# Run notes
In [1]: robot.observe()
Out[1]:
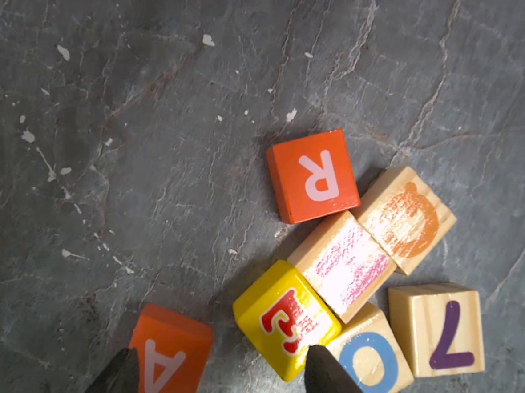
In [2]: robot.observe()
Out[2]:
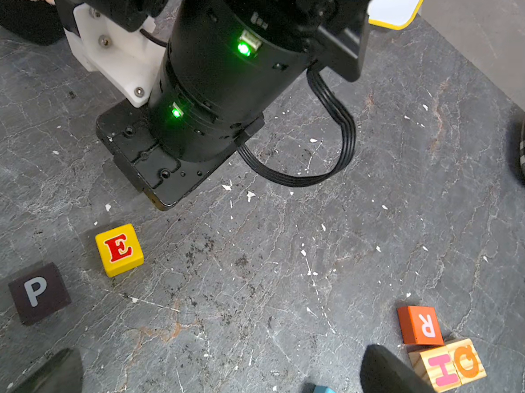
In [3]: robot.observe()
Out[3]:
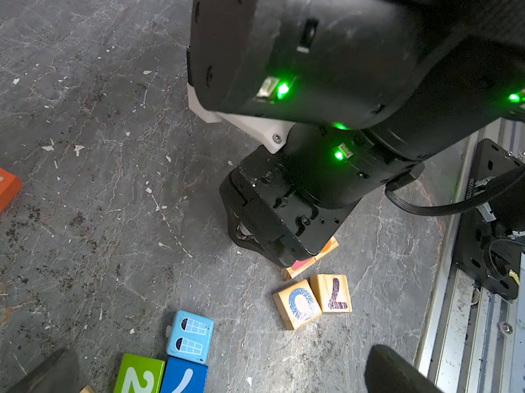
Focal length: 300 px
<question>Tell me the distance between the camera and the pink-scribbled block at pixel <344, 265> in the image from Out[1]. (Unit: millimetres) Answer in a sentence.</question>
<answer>The pink-scribbled block at pixel <344, 265> in the image from Out[1] appears at a camera distance of 118 mm.</answer>
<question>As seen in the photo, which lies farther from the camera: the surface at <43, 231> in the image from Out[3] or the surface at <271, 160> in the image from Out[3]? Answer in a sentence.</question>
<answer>Measured from the camera, the farther of the surface at <43, 231> in the image from Out[3] and the surface at <271, 160> in the image from Out[3] is the surface at <43, 231> in the image from Out[3].</answer>
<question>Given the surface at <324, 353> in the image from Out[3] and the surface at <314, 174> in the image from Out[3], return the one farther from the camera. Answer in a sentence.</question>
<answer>Ranking the surface at <324, 353> in the image from Out[3] and the surface at <314, 174> in the image from Out[3] by depth, the farther comes out as the surface at <324, 353> in the image from Out[3].</answer>
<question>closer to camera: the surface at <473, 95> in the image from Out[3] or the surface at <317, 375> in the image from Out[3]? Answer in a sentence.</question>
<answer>Measured from the camera, the closer of the surface at <473, 95> in the image from Out[3] and the surface at <317, 375> in the image from Out[3] is the surface at <473, 95> in the image from Out[3].</answer>
